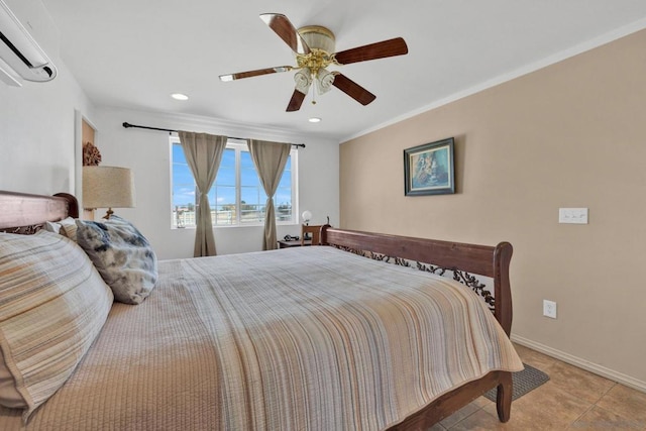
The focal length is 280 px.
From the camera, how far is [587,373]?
6.74 ft

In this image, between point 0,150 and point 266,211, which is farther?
point 266,211

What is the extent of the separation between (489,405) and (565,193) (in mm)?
1663

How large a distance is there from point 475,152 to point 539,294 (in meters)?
1.39

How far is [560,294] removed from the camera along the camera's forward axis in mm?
2240

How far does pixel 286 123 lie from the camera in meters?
3.99

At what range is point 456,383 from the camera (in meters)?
1.24

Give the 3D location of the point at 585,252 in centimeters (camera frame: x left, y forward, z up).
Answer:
(-195, 210, -28)

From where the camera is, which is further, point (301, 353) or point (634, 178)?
point (634, 178)

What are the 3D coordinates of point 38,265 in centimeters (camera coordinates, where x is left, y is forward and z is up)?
(80, 80, -14)

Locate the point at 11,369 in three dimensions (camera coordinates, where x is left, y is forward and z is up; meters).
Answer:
(0.66, 0.60, -0.33)

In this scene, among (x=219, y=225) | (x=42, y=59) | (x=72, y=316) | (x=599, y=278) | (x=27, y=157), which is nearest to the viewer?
(x=72, y=316)

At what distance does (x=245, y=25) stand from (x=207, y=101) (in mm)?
1493

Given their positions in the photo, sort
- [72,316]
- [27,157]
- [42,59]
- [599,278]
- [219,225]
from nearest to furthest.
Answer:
[72,316], [42,59], [27,157], [599,278], [219,225]

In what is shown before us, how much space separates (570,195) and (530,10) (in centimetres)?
134

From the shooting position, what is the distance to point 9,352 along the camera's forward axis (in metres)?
0.61

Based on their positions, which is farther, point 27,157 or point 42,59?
point 27,157

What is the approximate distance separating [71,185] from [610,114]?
4.27 meters

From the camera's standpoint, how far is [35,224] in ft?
4.60

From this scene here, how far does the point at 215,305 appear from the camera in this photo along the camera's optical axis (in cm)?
121

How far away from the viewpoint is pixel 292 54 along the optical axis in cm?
221

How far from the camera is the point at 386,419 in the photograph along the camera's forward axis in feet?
3.35

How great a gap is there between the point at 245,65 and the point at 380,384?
2.46 m
